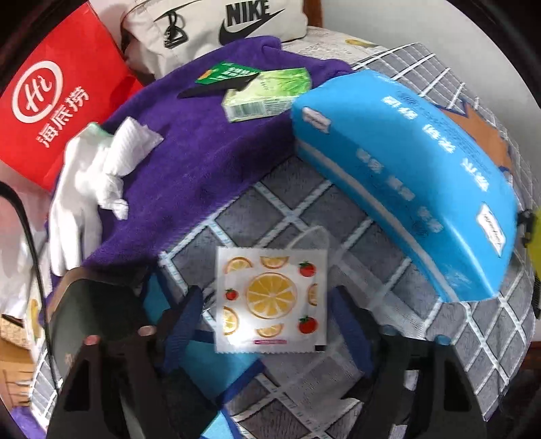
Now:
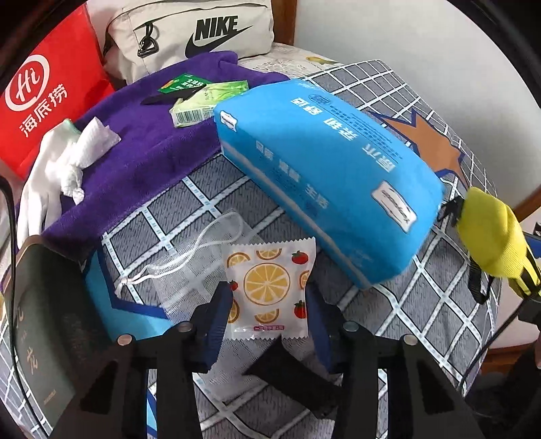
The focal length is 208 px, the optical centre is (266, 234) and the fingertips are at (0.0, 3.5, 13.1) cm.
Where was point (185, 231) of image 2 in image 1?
[267, 248]
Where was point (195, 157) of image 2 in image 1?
[266, 159]
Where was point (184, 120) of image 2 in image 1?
[241, 114]
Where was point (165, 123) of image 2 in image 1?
[214, 117]
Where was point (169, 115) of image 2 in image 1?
[220, 108]
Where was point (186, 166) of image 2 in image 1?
[256, 170]
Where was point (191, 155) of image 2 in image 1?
[265, 158]
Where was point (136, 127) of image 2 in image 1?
[179, 124]
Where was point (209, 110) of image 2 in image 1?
[272, 103]
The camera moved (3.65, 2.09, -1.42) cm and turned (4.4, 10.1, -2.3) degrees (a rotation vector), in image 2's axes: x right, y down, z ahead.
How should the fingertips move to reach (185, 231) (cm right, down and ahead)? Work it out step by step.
Same point in image 1: (267, 248)
Lens distortion: too large to triangulate
Estimated depth ≈ 14.3 cm
Right of the camera ≈ -5.9 cm
Down from the camera ≈ -0.2 cm
From the fingertips = (right, down, depth) - fingertips = (-5.9, -0.2, 14.3) - (0.0, 3.5, 13.1) = (-5.9, -3.7, 1.2) cm
Is that point where the fingertips would close? no
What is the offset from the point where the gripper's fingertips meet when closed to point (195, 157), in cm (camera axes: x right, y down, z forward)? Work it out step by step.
Same point in image 1: (266, 159)
Lens distortion: too large to triangulate
Estimated depth ≈ 15.2 cm
Right of the camera ≈ -5.8 cm
Down from the camera ≈ -6.2 cm
From the fingertips = (right, down, depth) - fingertips = (-5.8, -6.2, 15.2) - (0.0, 3.5, 13.1) = (-5.8, -9.7, 2.1) cm
Is that point where the fingertips would close? no
